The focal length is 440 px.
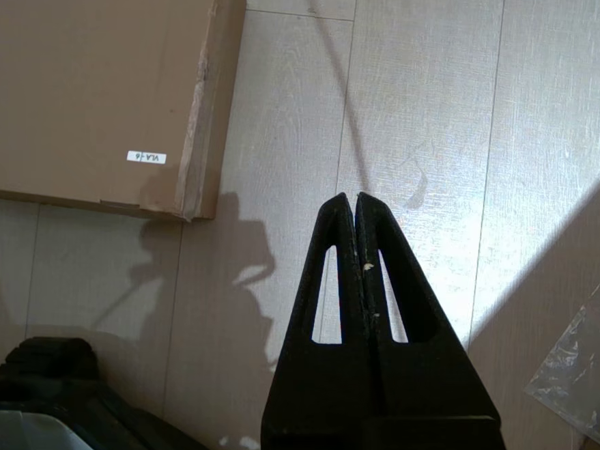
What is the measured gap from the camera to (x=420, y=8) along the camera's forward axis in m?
0.61

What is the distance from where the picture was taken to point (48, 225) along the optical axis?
2.019 feet

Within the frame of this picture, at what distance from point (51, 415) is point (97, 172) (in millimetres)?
235

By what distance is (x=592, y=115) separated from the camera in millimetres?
586

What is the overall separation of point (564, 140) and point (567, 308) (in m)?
0.23

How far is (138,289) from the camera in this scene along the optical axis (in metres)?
0.61

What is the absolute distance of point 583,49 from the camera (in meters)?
0.59

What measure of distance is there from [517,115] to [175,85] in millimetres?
452

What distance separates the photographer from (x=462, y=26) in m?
0.61

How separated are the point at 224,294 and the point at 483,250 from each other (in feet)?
1.16

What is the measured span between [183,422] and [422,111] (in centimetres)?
53.3

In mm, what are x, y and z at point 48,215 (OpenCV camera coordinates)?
(-345, -13, 616)

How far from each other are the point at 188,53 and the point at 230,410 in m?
0.45

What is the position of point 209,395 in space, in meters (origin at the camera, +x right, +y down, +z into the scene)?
(-0.121, 0.228, 0.598)

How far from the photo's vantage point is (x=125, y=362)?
1.995 feet

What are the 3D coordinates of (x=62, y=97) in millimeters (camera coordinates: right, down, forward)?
(-252, -136, 475)

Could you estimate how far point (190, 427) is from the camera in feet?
1.97

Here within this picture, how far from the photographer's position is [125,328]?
0.61m
